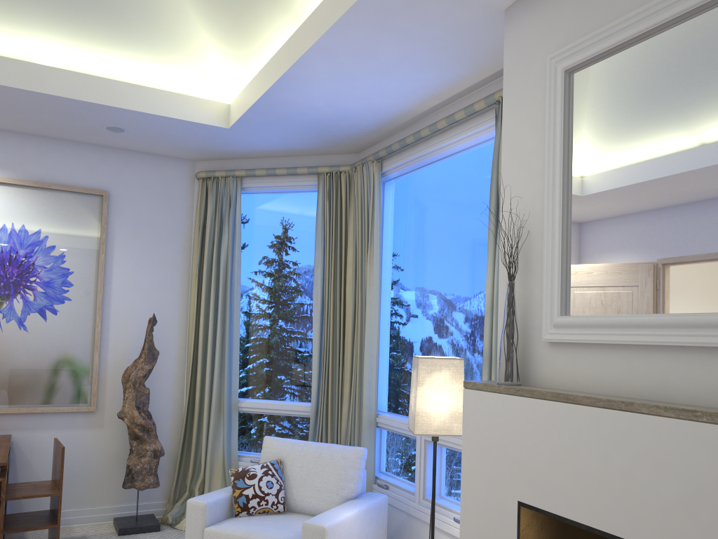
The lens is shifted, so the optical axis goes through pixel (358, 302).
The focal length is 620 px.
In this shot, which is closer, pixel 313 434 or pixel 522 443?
pixel 522 443

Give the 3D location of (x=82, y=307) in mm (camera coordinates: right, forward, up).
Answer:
(-1815, 4075, -27)

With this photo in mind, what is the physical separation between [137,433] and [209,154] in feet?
6.31

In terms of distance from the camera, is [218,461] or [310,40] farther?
[218,461]

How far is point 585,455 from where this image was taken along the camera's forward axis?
1727 mm

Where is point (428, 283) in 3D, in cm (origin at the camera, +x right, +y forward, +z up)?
(39, 346, 11)

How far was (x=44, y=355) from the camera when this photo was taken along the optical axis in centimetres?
396

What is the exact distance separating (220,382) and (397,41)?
258cm

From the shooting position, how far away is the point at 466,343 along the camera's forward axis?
10.3 ft

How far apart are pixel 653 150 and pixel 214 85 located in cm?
280

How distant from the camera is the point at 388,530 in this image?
354 centimetres

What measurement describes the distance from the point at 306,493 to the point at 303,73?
2082 mm

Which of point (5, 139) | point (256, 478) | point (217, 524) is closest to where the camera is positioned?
point (217, 524)

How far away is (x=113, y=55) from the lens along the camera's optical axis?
3444 millimetres

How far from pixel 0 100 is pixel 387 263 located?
236 centimetres

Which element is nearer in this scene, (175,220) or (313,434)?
(313,434)

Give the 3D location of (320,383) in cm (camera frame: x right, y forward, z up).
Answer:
(-25, 406, -53)

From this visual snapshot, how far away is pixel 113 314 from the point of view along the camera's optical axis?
417cm

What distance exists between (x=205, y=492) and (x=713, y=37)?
3748 millimetres

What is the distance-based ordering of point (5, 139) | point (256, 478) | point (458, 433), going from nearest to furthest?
point (458, 433)
point (256, 478)
point (5, 139)

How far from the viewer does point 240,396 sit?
4.34 m

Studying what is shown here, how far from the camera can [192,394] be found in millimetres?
4348

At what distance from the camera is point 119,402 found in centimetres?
417
